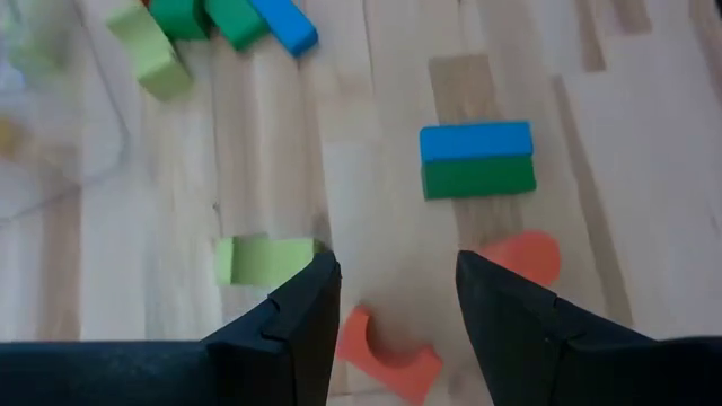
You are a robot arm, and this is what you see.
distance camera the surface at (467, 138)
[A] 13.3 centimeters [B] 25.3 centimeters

B

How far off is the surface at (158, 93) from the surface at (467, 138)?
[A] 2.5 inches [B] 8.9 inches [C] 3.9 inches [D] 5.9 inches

B

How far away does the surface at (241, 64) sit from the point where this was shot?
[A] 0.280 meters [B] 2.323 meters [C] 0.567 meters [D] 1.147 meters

A

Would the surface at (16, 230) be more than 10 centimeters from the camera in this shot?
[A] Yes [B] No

A

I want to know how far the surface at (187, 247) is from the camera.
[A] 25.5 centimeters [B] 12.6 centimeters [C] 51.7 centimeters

A

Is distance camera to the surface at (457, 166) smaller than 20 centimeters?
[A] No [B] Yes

A

